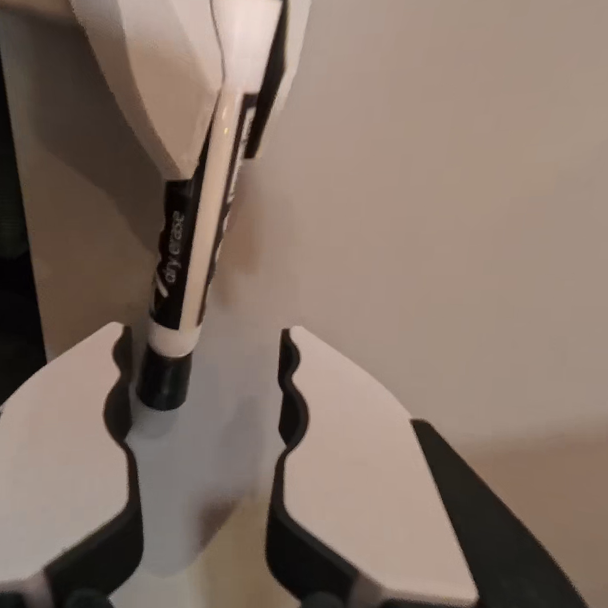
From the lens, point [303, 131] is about 18 cm away.
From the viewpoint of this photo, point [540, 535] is 21 cm away.
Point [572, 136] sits 21 cm from the camera.
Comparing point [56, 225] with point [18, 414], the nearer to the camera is point [18, 414].
